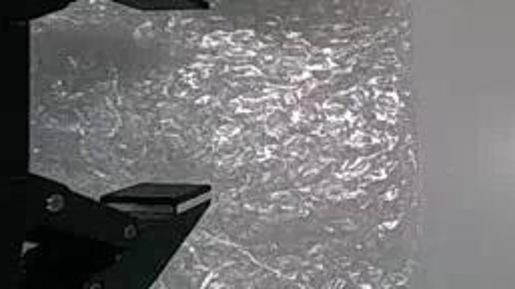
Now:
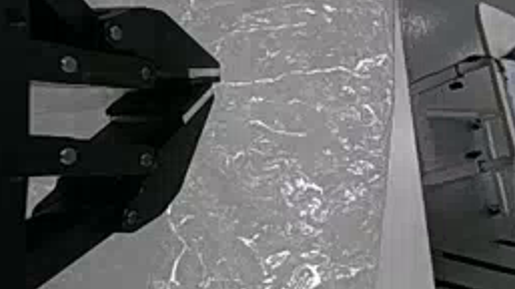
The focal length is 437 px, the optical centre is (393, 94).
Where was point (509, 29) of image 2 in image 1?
out of view
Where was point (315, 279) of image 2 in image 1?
out of view
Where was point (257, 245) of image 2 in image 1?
out of view
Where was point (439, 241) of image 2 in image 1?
out of view
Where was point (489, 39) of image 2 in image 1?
out of view
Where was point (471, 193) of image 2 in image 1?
out of view
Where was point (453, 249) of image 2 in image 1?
out of view
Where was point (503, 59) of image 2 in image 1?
out of view
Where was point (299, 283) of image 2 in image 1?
out of view
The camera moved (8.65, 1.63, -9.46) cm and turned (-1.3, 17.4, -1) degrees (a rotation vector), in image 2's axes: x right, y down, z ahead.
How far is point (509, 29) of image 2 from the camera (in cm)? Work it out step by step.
In image 1: out of view, so can't triangulate
Depth ≈ 117.9 cm
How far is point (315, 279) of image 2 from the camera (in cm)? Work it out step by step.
In image 1: out of view, so can't triangulate
Depth ≈ 36.9 cm
